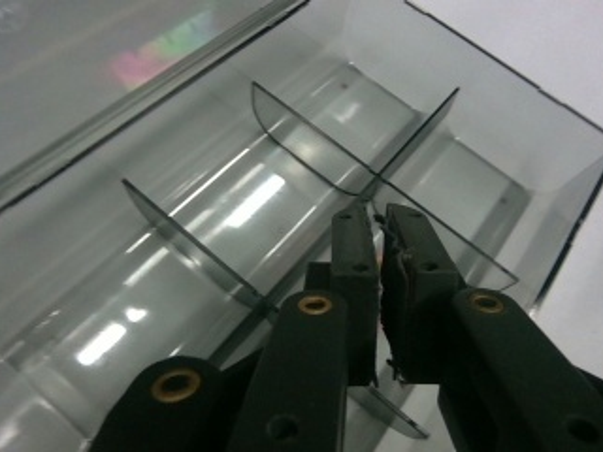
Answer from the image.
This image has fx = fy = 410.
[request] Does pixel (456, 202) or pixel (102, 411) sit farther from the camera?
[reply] pixel (456, 202)
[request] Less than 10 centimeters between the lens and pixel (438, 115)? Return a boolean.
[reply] false
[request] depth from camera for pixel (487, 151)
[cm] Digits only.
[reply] 17.7
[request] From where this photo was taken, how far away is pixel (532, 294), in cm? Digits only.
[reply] 11.3
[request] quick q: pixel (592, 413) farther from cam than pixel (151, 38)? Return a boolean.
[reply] false
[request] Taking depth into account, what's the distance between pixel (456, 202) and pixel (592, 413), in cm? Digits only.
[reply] 13.3
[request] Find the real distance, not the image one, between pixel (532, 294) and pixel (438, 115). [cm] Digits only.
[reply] 8.8
